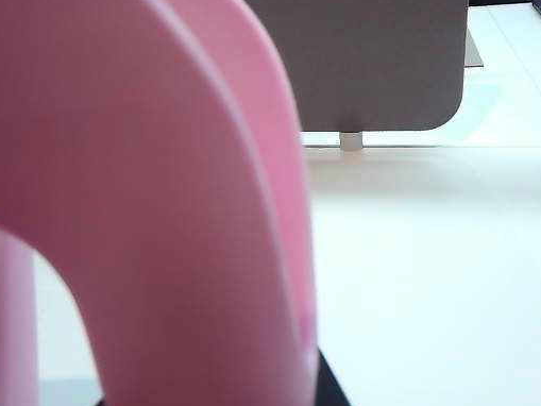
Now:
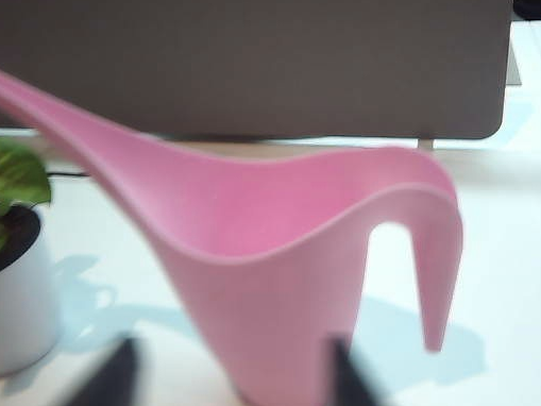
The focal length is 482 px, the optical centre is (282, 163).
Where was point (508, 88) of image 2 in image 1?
[467, 69]
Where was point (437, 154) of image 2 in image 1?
[368, 153]
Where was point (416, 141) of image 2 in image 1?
[337, 136]
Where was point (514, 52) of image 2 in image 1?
[472, 34]
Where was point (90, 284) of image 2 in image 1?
out of view
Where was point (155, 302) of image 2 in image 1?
out of view
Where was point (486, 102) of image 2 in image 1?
[436, 68]
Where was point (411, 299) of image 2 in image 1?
out of view
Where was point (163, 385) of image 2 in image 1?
out of view
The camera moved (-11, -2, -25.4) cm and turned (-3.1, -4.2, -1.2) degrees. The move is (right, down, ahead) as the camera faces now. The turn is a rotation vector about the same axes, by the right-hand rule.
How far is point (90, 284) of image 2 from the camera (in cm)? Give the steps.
Match in image 1: out of view, so can't triangulate
Estimated depth ≈ 56.8 cm
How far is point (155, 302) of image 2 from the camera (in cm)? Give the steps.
Match in image 1: out of view, so can't triangulate
Estimated depth ≈ 52.7 cm
